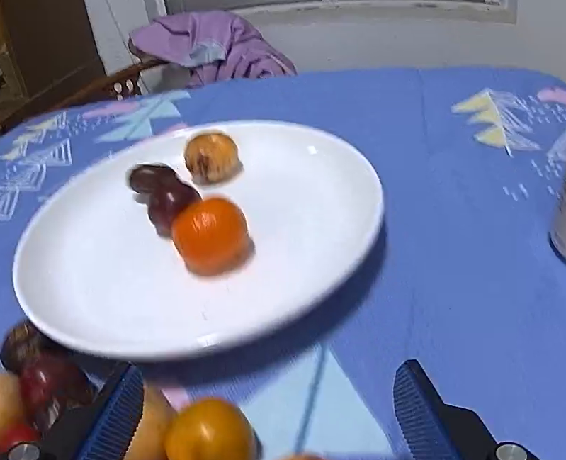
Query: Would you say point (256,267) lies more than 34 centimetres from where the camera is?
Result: No
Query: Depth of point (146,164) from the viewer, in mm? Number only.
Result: 375
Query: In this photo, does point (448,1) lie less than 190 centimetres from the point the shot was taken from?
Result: Yes
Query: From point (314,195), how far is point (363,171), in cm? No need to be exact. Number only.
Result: 4
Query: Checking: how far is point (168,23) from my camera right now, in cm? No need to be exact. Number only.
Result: 107
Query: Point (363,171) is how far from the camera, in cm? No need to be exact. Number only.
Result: 30
